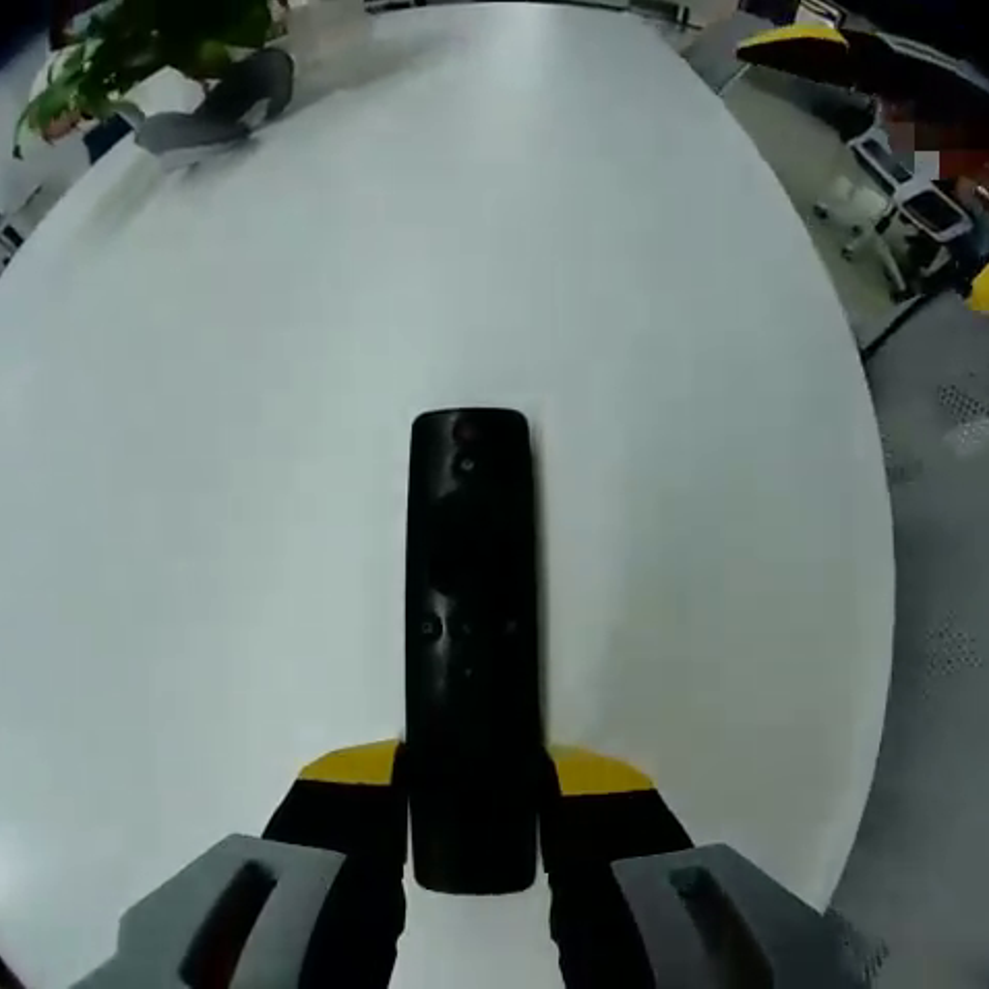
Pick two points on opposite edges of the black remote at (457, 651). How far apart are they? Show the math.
Actual span ≈ 3.5 cm
Opposite edges: (406, 651), (536, 651)
Span in the image = 536 - 406 = 130 px
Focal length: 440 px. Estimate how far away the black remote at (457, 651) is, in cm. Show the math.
Depth = focal length · actual span / span in the image = 440 · 3.5 / 130 = 11.8 cm
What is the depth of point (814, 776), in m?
0.11
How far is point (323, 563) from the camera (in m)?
0.14
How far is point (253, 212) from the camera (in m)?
0.20
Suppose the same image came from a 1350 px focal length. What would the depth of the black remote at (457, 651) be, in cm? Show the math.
Depth = focal length · actual span / span in the image = 1350 · 3.5 / 130 = 36.3 cm
